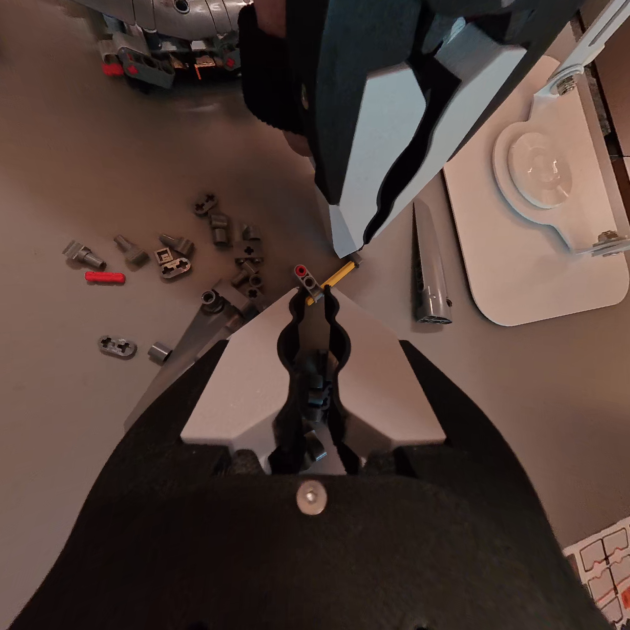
> Determine whether point [21, 326] is positioned at a distance of less than 9 centimeters from the camera. Write 1 for yes and 0 for no.
0
> How much deeper does point [565, 119] sit in the image than point [218, 360] (centimetres)? Leave out the unit.
14.5
> is point [312, 369] closer than 30 centimeters to the camera
Write 1 for yes and 0 for no.
1
> Point [599, 105] is how far from the camera (centimetres)? Leave out the unit.
25.8
> What's the distance from my viewpoint to point [437, 57] (centimetres)? Leave out the unit.
8.4
